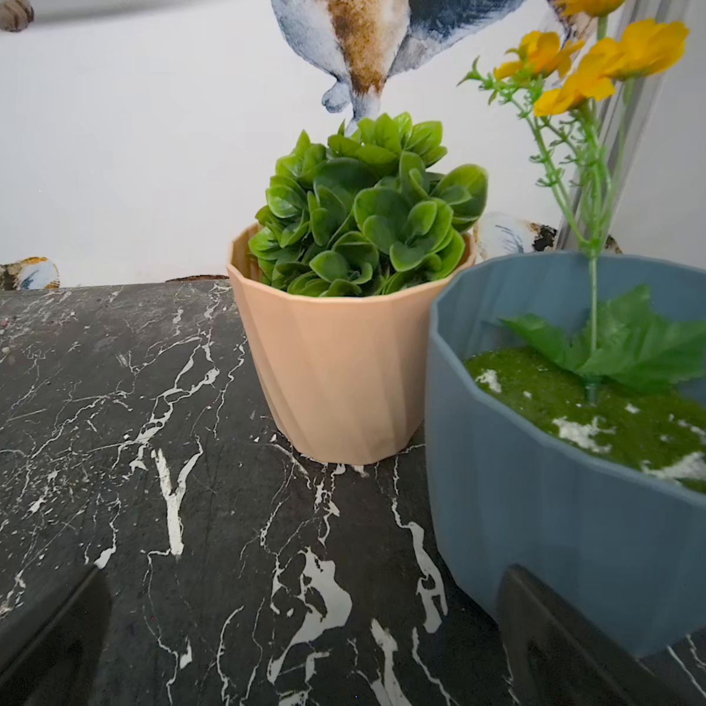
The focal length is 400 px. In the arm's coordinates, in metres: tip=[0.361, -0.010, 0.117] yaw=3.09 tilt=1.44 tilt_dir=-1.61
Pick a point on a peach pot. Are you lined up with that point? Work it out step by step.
Peach pot: pixel (337, 351)
Going straight down, the gripper lands: below the image
Offset right in the image: about 0.014 m
Offset up in the image: about 0.105 m
Image right, in the arm's axes = (cos(yaw), sin(yaw)) = (cos(3.09), sin(3.09)) = (-0.999, 0.052)
Image up, in the arm's axes = (-sin(yaw), cos(yaw)) = (-0.052, -0.999)
Move = offset right * image right + offset up * image up = 0.014 * (-0.999, 0.052) + 0.105 * (-0.052, -0.999) = (-0.019, -0.104) m
Target = tip + move = (0.361, -0.010) + (-0.019, -0.104) = (0.342, -0.114) m
Distance to move = sqrt((-0.019)^2 + (-0.104)^2) = 0.106 m
Lined up (within 0.02 m)? 0.106 >= 0.02, so no
